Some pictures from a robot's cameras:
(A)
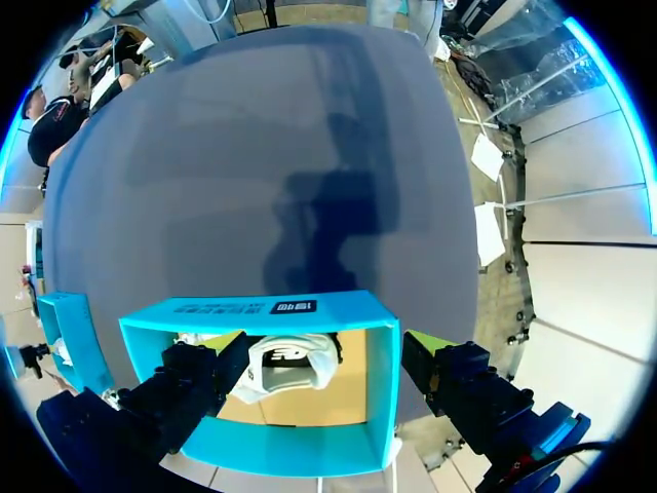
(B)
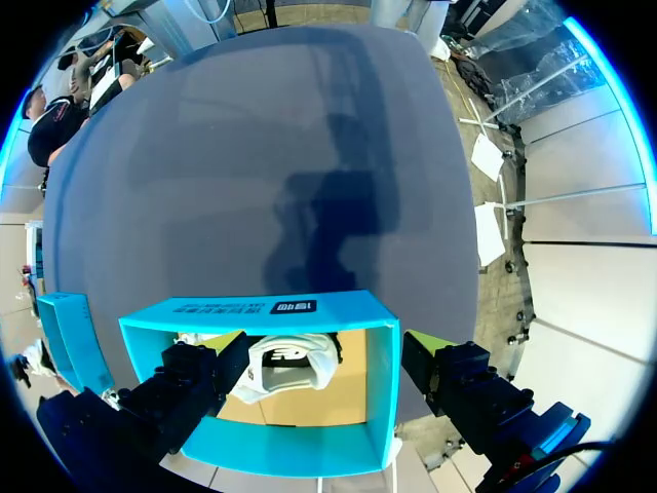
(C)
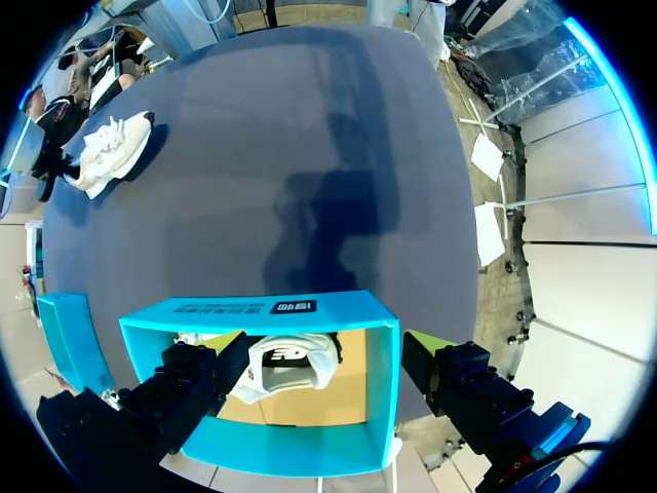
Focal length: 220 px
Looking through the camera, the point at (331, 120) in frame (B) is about 0.332m away.
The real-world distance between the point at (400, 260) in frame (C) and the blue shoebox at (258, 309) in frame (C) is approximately 0.232m.
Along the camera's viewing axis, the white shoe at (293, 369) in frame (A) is 0.280m out.
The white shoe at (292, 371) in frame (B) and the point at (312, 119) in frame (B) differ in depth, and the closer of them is the white shoe at (292, 371) in frame (B).
